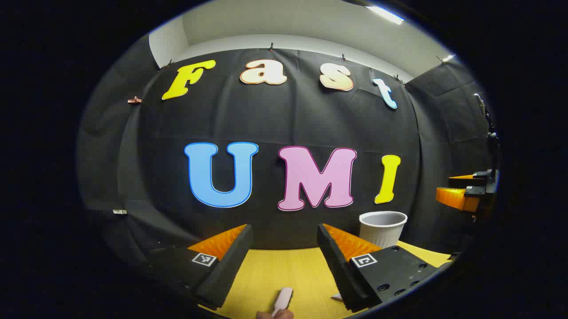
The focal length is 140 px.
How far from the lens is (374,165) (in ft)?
1.640

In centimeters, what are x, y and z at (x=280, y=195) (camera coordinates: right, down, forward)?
(-1.2, 13.2, 47.8)

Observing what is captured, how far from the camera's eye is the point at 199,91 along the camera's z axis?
478 millimetres

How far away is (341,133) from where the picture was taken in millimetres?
498

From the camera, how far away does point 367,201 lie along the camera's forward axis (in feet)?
1.631

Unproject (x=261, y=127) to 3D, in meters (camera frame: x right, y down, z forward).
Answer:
(-0.078, -0.139, 0.482)

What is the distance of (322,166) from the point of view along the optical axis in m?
0.486

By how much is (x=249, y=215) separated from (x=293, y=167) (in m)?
0.260

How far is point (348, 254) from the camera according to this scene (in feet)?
0.222

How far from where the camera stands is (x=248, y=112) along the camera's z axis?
482 millimetres

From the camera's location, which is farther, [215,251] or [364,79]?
[364,79]

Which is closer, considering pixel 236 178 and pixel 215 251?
pixel 215 251

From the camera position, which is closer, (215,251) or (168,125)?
(215,251)

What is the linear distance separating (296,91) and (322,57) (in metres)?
0.398

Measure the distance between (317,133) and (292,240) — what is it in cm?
49.7

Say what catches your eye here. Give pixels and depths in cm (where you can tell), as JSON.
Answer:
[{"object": "yellow desktop", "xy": [275, 270]}, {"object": "small pale broom", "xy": [283, 300]}, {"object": "bin", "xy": [382, 226], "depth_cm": 32.7}]

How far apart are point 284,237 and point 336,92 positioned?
2.402 ft

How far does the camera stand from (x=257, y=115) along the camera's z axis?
1.586 ft
